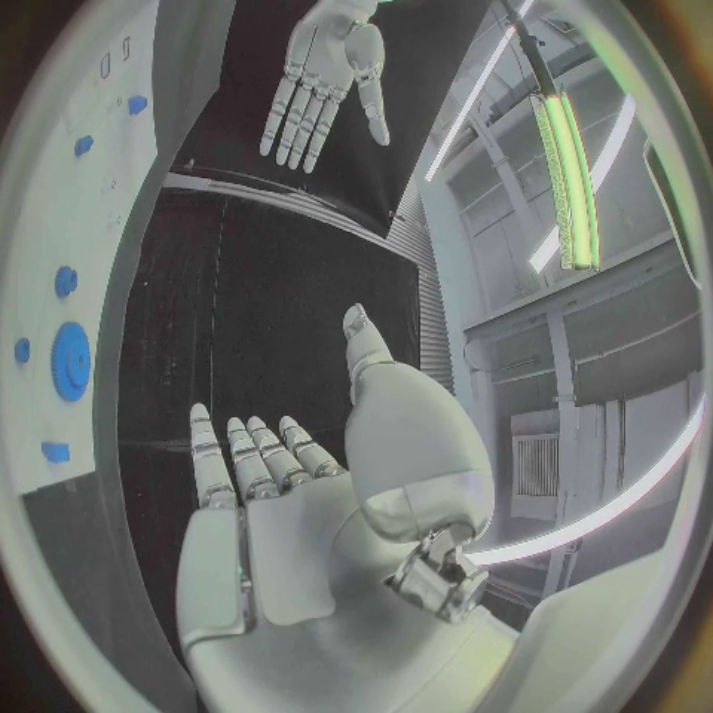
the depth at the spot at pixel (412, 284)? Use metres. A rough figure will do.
~1.30 m
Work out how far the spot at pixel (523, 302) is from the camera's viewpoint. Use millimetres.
~1386 mm
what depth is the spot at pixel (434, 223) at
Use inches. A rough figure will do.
~69 in
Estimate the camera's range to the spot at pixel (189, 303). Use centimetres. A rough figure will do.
~64 cm
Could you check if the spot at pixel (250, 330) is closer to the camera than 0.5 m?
No
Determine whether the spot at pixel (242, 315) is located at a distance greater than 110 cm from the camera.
No
